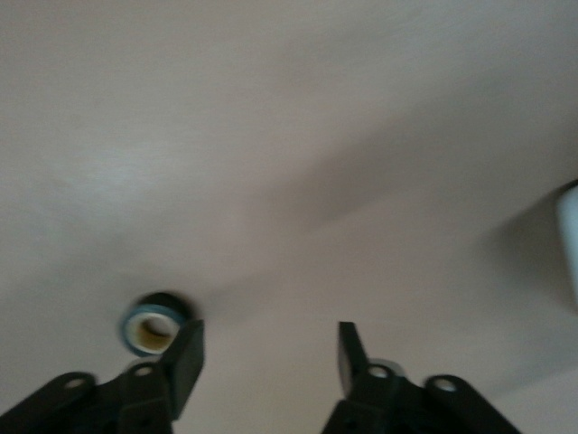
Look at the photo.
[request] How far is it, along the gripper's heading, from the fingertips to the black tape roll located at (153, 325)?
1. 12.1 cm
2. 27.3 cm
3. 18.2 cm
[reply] 1
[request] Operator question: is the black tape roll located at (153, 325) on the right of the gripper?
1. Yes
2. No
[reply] 2
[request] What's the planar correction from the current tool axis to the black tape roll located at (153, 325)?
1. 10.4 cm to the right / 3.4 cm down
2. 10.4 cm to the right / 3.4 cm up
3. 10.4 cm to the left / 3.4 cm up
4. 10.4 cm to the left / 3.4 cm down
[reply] 4
